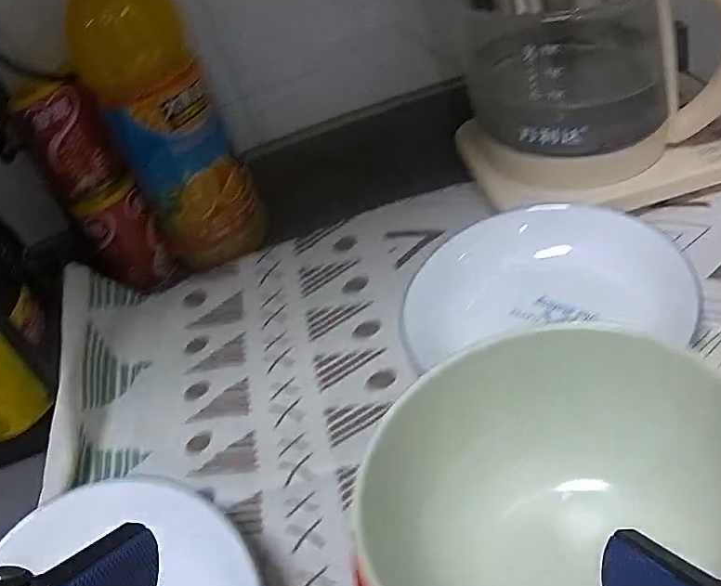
- What depth would a depth sensor at the camera report for the point at [703, 266]?
- Approximately 42.2 cm
- Compute the depth of the point at [417, 482] in camera coordinates.
- Approximately 27.1 cm
- Of the point at [626, 96] and the point at [255, 329], which lies nearer to the camera?
- The point at [626, 96]
- Camera distance of the point at [492, 532]?
- Approximately 28.8 cm
